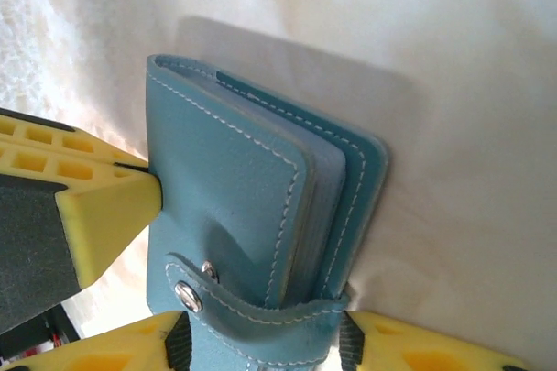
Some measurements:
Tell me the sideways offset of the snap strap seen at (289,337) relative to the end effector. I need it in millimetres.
right 5
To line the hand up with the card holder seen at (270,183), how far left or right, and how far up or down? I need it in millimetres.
right 1 and up 40
